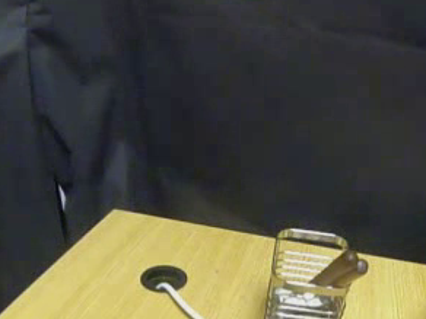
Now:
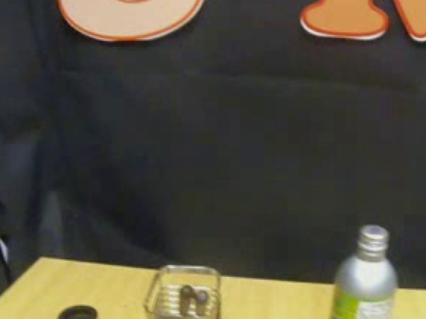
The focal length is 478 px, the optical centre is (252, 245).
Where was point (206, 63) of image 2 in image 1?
[325, 19]
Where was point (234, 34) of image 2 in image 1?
out of view
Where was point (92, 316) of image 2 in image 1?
[181, 279]
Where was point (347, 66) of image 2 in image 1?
out of view
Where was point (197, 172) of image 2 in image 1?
[299, 134]
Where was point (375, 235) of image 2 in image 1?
out of view
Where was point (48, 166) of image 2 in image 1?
[125, 115]
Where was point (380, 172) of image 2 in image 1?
out of view
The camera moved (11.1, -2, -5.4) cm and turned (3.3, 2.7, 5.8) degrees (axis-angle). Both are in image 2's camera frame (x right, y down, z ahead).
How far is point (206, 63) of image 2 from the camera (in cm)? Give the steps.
Same point in image 1: (325, 19)
Lens distortion: too large to triangulate
Estimated depth ≈ 67.3 cm
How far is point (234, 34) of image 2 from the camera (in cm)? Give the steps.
Same point in image 1: out of view, so can't triangulate
Estimated depth ≈ 63.6 cm
